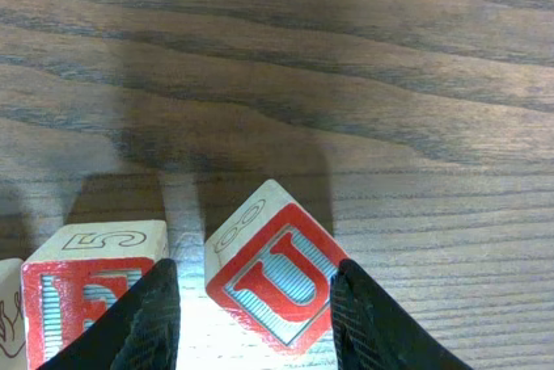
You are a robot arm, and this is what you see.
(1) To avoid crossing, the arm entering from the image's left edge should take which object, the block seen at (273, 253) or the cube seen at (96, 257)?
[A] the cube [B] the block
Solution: [A]
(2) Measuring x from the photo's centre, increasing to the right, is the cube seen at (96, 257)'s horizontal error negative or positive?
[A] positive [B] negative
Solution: [B]
